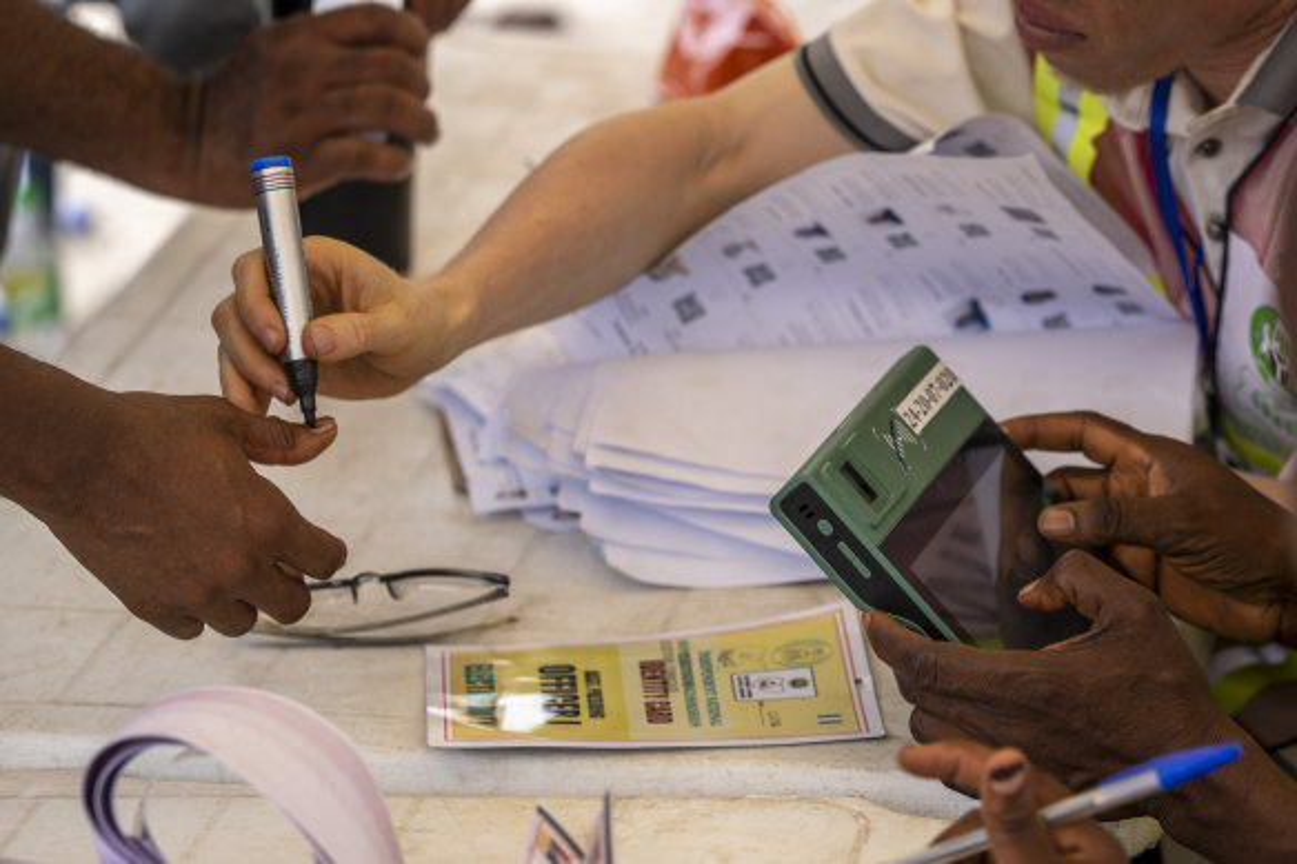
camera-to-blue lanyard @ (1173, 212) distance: 40.3 inches
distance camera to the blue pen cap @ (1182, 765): 27.2 inches
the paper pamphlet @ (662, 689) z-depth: 35.1 inches
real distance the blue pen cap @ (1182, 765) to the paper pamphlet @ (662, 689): 9.8 inches
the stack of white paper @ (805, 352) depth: 41.3 inches
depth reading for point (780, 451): 38.9 inches
